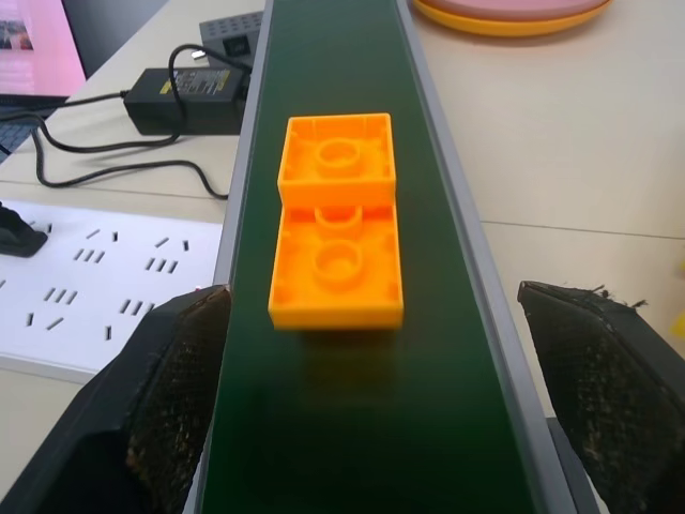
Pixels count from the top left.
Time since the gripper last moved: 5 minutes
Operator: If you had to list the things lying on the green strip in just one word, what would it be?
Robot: Blocks
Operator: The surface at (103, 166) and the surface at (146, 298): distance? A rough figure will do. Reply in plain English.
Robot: Around 16 centimeters.
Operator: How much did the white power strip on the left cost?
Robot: Can't tell from the photo.
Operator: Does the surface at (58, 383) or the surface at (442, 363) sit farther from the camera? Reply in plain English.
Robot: The surface at (58, 383) is further.
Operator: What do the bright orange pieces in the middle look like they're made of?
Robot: They seem to be made of plastic.
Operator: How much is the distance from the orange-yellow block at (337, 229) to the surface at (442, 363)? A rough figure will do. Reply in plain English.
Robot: They're about 5 centimeters apart.
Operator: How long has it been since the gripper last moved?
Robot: It has been 5 minutes since the gripper last moved.
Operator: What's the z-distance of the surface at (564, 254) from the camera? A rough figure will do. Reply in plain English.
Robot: About 23 centimeters from the camera.
